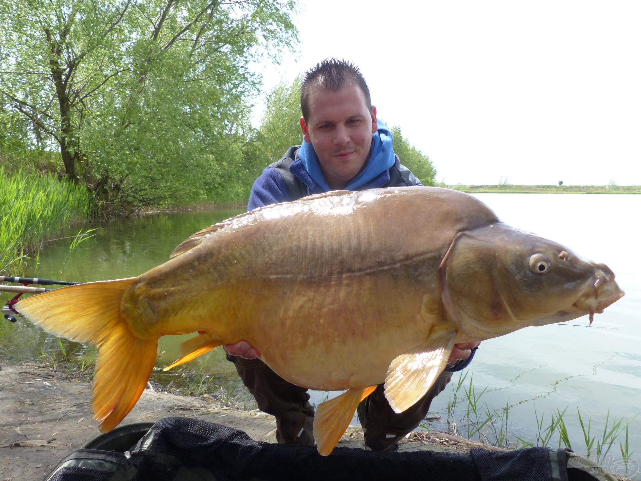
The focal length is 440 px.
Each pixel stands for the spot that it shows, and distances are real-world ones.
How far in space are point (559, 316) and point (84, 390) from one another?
2.48 metres

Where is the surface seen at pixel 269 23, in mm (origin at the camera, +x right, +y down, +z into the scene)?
(-1377, -5895, 11953)

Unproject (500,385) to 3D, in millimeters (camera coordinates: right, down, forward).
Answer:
(1399, 1129, 3410)

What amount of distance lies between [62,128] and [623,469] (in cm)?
1177

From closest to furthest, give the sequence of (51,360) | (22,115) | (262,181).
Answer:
(262,181) → (51,360) → (22,115)

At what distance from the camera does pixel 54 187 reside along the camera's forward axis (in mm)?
7125

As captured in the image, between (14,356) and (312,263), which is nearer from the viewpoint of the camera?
(312,263)

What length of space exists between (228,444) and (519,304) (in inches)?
44.0

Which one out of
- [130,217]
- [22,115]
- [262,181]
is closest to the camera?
[262,181]

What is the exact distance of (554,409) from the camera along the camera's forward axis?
10.1ft

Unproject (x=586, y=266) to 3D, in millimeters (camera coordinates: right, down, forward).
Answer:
(696, 68, 1150)

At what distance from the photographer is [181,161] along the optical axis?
11.0m

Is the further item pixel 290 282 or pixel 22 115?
pixel 22 115

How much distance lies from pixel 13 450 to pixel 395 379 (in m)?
1.71

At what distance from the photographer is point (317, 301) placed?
1.30 m

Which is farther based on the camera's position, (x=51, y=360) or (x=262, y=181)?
(x=51, y=360)

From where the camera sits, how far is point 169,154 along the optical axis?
10.7m

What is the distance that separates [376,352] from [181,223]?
37.8 feet

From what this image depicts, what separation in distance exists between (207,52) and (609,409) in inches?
453

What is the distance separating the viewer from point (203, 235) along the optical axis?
1479mm

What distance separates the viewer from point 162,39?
36.6 ft

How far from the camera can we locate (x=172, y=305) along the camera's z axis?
4.59 feet

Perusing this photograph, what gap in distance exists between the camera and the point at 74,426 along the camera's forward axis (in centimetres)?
212
